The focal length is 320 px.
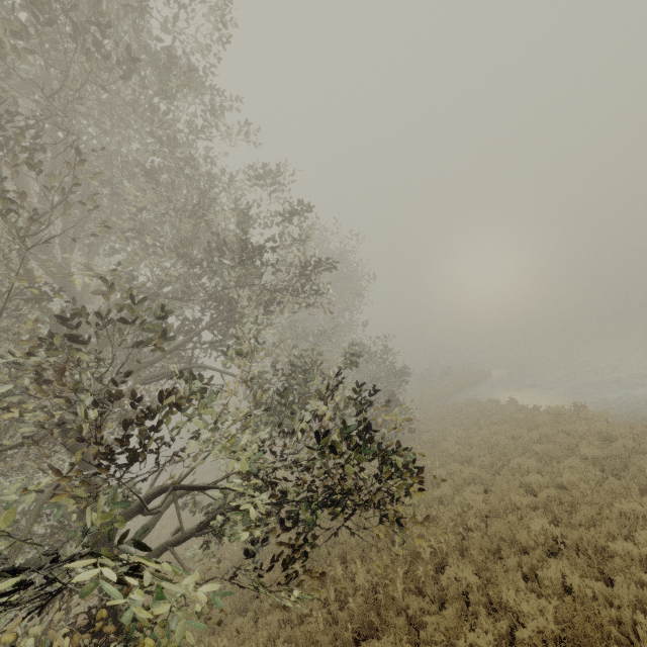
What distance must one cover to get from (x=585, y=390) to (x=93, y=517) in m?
23.7

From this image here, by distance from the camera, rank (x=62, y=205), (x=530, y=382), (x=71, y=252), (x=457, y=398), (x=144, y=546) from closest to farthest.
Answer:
(x=144, y=546), (x=62, y=205), (x=71, y=252), (x=530, y=382), (x=457, y=398)

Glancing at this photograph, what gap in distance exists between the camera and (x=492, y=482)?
10391 mm

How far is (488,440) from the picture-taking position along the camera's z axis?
1438 centimetres

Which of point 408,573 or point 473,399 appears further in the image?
point 473,399

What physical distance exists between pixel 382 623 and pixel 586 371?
25.8m

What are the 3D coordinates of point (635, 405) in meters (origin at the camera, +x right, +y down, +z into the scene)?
(13.66, 3.61, 14.16)

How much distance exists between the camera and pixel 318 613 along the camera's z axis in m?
6.71

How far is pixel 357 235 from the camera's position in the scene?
2167 centimetres

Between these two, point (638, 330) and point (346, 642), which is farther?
point (638, 330)

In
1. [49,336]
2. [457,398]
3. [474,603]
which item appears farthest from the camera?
[457,398]

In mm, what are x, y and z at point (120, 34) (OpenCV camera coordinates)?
(-3747, -5336, 5980)

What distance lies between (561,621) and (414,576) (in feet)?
9.95

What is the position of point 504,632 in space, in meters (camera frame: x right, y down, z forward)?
(3.08, 5.24, 5.49)

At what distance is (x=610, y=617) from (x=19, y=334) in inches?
374

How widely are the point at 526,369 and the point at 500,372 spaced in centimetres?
361

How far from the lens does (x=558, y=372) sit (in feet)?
88.6

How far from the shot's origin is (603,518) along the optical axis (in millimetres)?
7082

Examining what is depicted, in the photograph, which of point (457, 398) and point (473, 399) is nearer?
point (473, 399)

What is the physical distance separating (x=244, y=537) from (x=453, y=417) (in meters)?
19.0

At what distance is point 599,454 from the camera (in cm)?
960

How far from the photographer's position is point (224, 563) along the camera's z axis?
11.6 m

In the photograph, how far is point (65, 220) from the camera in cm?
722
